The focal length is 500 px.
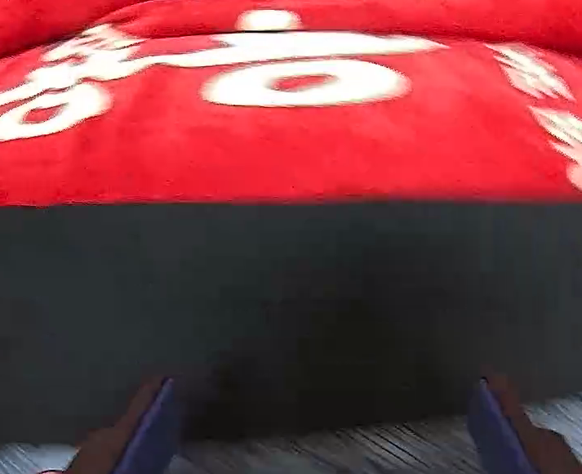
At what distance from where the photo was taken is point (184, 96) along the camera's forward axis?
0.312 meters

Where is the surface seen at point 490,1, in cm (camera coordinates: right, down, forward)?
(15.1, -18.5, 33.7)

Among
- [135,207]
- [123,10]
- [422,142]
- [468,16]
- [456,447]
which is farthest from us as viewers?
[123,10]

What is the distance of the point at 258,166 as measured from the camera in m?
0.253

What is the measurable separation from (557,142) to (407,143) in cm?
8.9

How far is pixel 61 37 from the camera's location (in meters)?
0.447

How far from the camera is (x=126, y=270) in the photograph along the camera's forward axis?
0.636 feet

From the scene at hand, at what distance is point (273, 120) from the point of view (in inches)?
11.05

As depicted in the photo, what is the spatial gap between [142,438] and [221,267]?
0.101m

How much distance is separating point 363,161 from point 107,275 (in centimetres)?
13.5

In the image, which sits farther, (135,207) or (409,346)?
(135,207)

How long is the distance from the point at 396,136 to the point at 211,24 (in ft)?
0.685

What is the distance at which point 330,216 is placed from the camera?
18.9 centimetres

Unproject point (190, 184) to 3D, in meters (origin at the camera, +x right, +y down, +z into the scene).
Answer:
(-0.051, -0.027, 0.249)

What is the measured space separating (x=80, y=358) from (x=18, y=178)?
0.520 feet

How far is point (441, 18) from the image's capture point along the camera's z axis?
1.129 feet

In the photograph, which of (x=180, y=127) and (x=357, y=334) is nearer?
(x=357, y=334)

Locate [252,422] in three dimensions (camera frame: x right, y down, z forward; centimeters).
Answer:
(-1.3, 5.9, 15.3)

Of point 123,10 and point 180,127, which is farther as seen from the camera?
point 123,10

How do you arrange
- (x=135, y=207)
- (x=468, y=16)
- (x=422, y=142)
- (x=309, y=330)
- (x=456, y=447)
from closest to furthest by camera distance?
(x=456, y=447) < (x=309, y=330) < (x=135, y=207) < (x=422, y=142) < (x=468, y=16)

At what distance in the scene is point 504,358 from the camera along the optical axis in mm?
151

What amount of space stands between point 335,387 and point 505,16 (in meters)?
0.318

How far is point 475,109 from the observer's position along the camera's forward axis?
0.899ft
